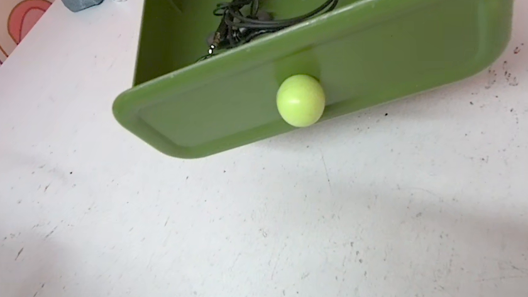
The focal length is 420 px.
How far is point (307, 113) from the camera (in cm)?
20.8
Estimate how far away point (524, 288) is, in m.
0.212
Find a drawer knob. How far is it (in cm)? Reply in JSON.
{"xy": [300, 94], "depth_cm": 20.8}
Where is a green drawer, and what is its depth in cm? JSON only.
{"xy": [401, 41], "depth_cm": 19.5}
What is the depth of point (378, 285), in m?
0.242
